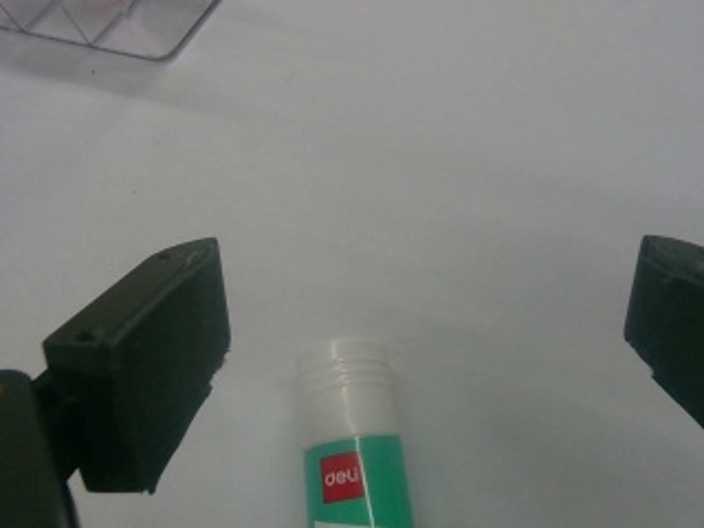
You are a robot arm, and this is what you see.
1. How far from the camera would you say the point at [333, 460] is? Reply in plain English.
The depth at the point at [333, 460] is 4.4 inches.
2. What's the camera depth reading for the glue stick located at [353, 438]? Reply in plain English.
The camera's distance to the glue stick located at [353, 438] comes out to 4.5 inches.
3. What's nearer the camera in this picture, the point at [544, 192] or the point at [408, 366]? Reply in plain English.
Between the point at [544, 192] and the point at [408, 366], the one that comes first in depth is the point at [408, 366].
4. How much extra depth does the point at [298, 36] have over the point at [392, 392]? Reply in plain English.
Behind the point at [392, 392], at a greater camera distance, sits the point at [298, 36], by 4.1 inches.
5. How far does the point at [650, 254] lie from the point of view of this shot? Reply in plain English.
Along the camera's viewing axis, the point at [650, 254] is 3.2 inches out.
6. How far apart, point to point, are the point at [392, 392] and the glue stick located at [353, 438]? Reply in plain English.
As the crow flies, the point at [392, 392] to the glue stick located at [353, 438] is 0.7 inches.
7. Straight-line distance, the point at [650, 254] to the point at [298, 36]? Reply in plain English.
The distance of the point at [650, 254] from the point at [298, 36] is about 7.8 inches.
